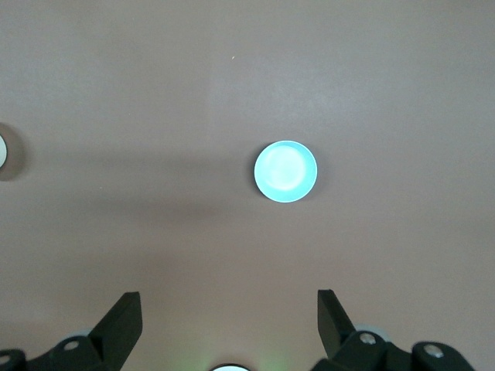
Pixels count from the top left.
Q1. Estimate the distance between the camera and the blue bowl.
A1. 60 cm.

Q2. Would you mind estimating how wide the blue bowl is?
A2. 12 cm.

